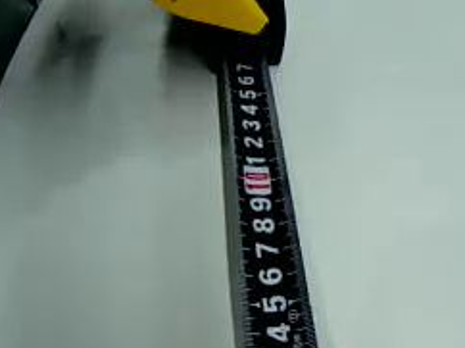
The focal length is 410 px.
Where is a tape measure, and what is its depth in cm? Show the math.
Pixel: (275, 329)
Edges: (233, 267), (301, 255)
Apparent size = √((301 − 233)² + (267 − 255)²) = 69 px
Actual size ≈ 2.3 cm
Distance = focal length × actual size / apparent size = 410 × 2.3 / 69 = 13.7 cm
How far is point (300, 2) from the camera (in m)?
0.230
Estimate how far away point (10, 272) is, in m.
0.153
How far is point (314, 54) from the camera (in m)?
0.205
